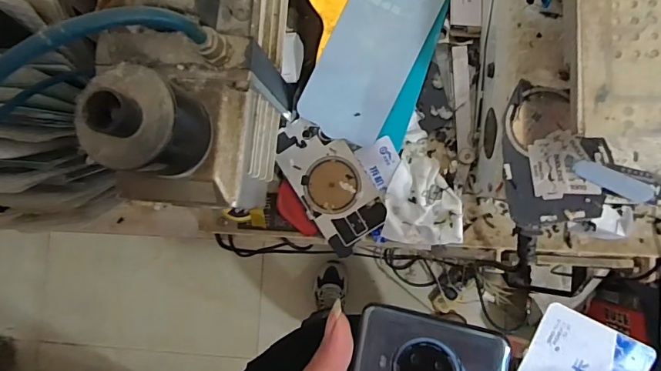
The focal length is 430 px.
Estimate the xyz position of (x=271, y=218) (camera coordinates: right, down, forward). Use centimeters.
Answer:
(-5.7, 3.2, 41.5)

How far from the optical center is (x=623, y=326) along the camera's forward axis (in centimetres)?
109.6

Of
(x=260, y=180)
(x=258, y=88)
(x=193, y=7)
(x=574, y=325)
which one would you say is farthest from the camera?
(x=260, y=180)

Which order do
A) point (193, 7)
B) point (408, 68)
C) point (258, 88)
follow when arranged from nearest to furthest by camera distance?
point (193, 7) < point (258, 88) < point (408, 68)

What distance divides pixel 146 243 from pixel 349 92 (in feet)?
4.692

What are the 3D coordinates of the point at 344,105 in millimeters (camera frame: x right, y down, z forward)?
(13, -72, 386)

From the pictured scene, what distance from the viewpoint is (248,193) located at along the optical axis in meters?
0.314

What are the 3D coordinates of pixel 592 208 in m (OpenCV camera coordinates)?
(0.181, 0.016, 0.297)

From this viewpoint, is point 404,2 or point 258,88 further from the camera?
point 404,2

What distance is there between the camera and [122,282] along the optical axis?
1644 mm

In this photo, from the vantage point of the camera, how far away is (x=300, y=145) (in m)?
0.402

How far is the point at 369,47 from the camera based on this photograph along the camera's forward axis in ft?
1.270

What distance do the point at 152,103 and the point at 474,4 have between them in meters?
0.291

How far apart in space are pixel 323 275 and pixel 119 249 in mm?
824

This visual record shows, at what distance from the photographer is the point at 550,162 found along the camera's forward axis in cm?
30.3

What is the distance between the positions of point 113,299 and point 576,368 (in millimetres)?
1754

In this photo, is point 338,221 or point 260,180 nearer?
point 260,180

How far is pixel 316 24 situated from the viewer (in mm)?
386

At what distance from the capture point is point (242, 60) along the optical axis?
267 mm

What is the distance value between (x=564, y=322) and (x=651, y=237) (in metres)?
0.220

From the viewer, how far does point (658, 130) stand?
0.249 meters

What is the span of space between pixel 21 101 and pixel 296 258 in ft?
3.680

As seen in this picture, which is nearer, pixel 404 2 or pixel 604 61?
pixel 604 61
